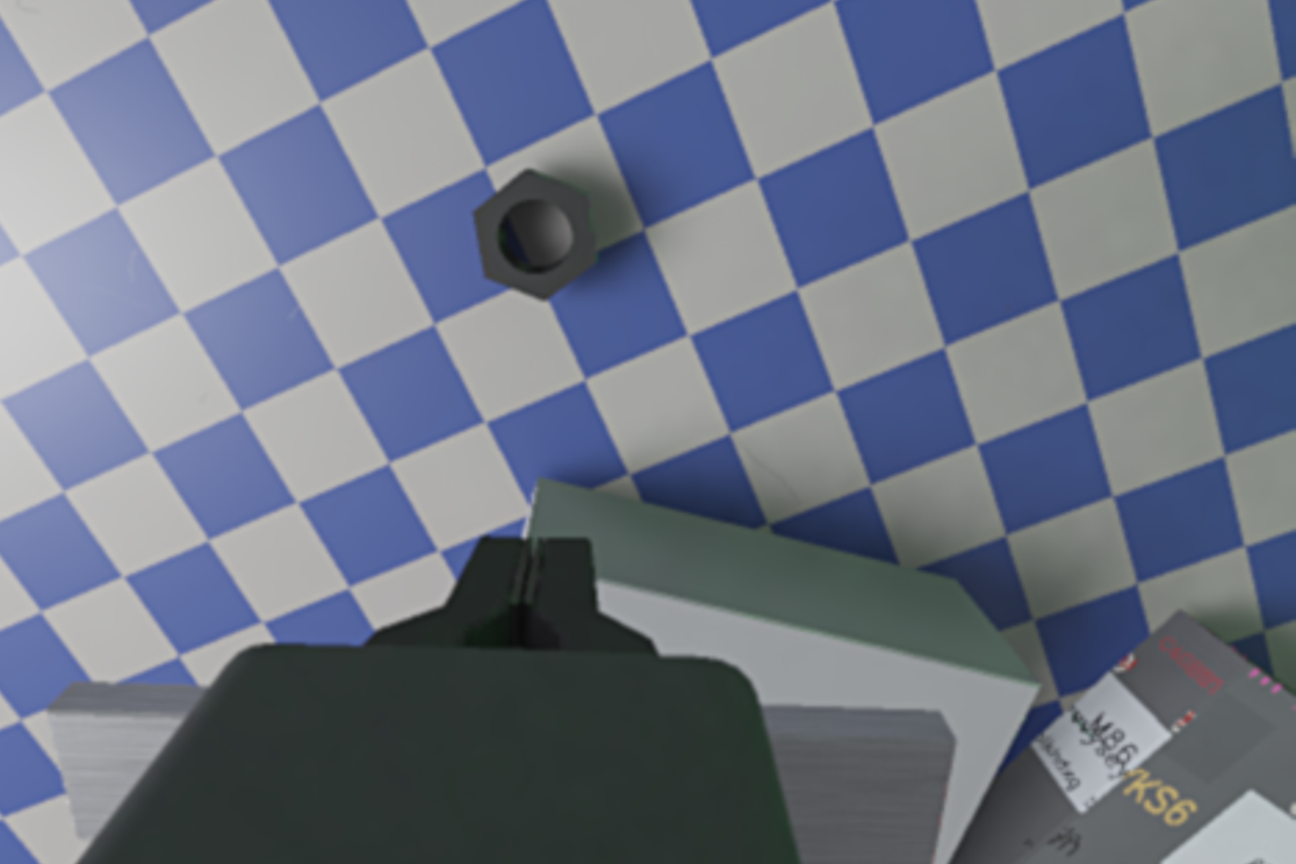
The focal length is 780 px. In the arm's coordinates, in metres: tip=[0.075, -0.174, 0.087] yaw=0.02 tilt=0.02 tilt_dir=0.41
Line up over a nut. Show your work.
Nut: pixel (535, 278)
Where the gripper would land: (565, 392)
Error right in the image ≈ -0.008 m
Error up in the image ≈ 0.039 m
Image right, in the arm's axes = (cos(yaw), sin(yaw)) = (cos(0.02), sin(0.02)) = (1.000, 0.020)
Image up, in the arm's axes = (-sin(yaw), cos(yaw)) = (-0.020, 1.000)
Move = error right · image right + error up · image up = -0.008 · (1.000, 0.020) + 0.039 · (-0.020, 1.000) = (-0.009, 0.039) m
New position = tip + move = (0.075, -0.174) + (-0.009, 0.039) = (0.066, -0.135) m
Distance to move = √((-0.009)² + 0.039²) = 0.040 m
Lined up before the move (within 0.02 m)? 0.040 ≥ 0.02, so no
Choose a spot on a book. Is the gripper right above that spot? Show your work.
Book: pixel (1142, 801)
Where the gripper would land: (565, 392)
Error right in the image ≈ 0.191 m
Error up in the image ≈ -0.126 m
Image right, in the arm's axes = (cos(yaw), sin(yaw)) = (cos(0.02), sin(0.02)) = (1.000, 0.020)
Image up, in the arm's axes = (-sin(yaw), cos(yaw)) = (-0.020, 1.000)
Move = error right · image right + error up · image up = 0.191 · (1.000, 0.020) + (-0.126) · (-0.020, 1.000) = (0.194, -0.122) m
New position = tip + move = (0.075, -0.174) + (0.194, -0.122) = (0.269, -0.296) m
Distance to move = √(0.194² + (-0.122)²) = 0.229 m
Lined up (within 0.02 m)? 0.229 ≥ 0.02, so no
